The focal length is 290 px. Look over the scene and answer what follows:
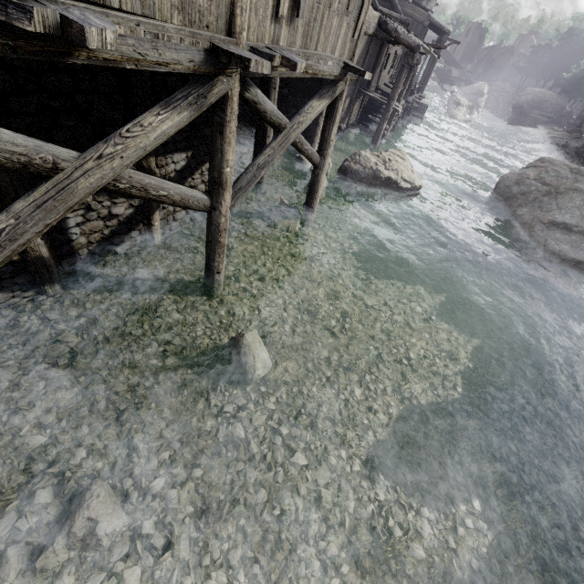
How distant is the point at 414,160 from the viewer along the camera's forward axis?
19422mm

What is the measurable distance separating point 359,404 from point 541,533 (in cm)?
368

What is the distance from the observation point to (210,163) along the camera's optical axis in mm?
5027

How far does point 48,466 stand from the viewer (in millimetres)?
4031

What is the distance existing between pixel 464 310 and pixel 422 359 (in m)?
3.15

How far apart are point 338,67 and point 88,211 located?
20.7ft

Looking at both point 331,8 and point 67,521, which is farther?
point 331,8

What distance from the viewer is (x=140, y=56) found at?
2.98m

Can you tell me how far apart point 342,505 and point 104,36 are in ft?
20.7

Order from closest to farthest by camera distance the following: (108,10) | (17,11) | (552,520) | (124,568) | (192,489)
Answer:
1. (17,11)
2. (108,10)
3. (124,568)
4. (192,489)
5. (552,520)

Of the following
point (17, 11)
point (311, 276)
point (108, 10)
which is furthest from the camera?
point (311, 276)

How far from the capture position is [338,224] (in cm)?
1100

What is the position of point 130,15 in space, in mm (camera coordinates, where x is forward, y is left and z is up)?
(2783, 1535, 2631)

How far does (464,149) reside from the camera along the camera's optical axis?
25766 mm

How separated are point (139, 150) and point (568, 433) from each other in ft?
33.5

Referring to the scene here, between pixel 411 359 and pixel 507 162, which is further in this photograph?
pixel 507 162

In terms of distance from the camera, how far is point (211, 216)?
562 centimetres

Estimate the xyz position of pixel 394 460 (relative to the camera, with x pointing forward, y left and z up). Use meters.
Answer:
(5.44, -1.91, -3.14)

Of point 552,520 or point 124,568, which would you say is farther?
point 552,520

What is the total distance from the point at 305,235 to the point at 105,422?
7.27 meters

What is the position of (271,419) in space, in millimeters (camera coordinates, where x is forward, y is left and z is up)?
(5336, 375, -2326)

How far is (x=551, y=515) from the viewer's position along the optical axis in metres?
5.33

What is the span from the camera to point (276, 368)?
241 inches
